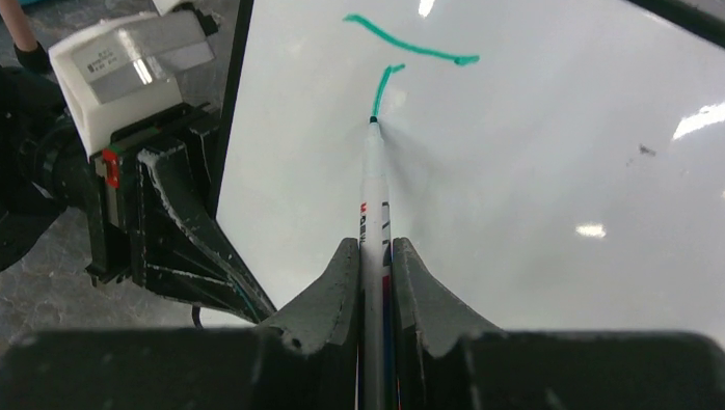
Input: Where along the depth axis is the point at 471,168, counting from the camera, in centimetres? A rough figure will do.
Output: ~17 centimetres
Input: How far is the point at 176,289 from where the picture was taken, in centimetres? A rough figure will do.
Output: ~27 centimetres
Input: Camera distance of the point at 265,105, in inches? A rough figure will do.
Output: ~8 inches
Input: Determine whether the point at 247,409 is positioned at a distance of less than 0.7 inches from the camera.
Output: no
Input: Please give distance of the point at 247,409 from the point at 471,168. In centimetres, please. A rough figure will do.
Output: ~15 centimetres
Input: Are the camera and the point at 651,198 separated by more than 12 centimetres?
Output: yes
